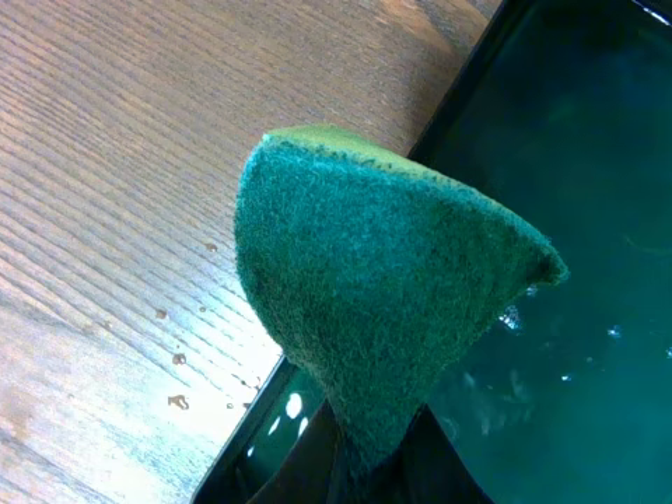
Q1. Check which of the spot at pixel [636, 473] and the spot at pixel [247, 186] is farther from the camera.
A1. The spot at pixel [636, 473]

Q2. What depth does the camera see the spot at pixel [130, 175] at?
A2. Roughly 20.3 cm

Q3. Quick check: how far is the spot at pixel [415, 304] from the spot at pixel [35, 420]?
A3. Roughly 22.5 cm

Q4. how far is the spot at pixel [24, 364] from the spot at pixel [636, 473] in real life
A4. Roughly 28.1 cm

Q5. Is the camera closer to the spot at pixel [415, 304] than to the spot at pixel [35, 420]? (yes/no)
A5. Yes

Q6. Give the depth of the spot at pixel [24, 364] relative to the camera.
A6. Roughly 22.0 cm

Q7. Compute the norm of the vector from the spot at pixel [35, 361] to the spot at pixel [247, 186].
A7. Roughly 19.5 cm

